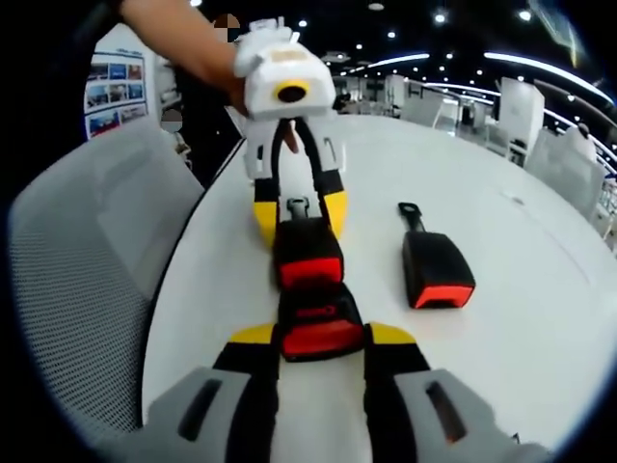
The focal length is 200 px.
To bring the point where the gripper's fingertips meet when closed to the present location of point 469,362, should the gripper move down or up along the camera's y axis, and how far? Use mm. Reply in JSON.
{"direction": "down", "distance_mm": 25}

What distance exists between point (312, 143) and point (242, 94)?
0.093m

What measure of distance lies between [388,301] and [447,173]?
0.369 metres

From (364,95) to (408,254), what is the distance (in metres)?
6.595

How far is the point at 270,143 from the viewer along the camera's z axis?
17.2 cm

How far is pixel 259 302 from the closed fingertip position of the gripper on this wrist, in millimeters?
53

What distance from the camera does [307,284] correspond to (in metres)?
0.138

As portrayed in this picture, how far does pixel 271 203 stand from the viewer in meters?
0.178

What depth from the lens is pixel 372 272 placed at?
0.166 m

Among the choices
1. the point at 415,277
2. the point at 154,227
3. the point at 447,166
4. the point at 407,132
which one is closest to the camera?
the point at 415,277

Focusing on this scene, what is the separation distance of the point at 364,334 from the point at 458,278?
78 millimetres

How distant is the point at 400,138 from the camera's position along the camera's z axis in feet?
2.069

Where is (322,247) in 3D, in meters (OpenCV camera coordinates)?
(0.005, 0.008, 0.148)

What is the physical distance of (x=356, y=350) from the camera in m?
0.105

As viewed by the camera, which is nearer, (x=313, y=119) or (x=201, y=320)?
(x=201, y=320)

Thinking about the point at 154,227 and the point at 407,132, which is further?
the point at 407,132

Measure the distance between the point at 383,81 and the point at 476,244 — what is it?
22.018 ft

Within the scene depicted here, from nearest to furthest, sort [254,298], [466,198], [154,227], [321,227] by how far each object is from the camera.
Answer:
[254,298] → [321,227] → [154,227] → [466,198]

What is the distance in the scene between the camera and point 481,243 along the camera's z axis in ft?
0.595

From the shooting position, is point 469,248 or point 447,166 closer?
point 469,248

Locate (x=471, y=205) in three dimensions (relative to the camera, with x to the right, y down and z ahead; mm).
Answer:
(246, -48, 248)

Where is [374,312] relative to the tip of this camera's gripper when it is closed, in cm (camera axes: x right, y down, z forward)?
(3.8, -0.8, 1.0)

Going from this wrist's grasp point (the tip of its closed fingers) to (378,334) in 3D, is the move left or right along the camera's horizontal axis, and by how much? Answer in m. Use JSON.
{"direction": "right", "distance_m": 0.028}

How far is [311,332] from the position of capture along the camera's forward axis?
0.336 ft

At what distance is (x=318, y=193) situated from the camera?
192 millimetres

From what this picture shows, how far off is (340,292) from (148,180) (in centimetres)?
28.8

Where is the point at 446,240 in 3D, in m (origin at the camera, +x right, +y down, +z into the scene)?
(0.113, 0.003, 0.149)
